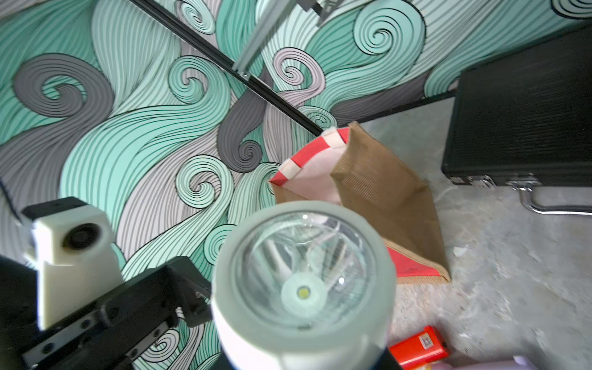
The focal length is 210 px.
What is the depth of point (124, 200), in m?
0.562
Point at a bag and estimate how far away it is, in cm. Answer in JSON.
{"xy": [344, 170], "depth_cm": 31.6}
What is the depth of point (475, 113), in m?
0.358
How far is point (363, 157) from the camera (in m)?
0.331
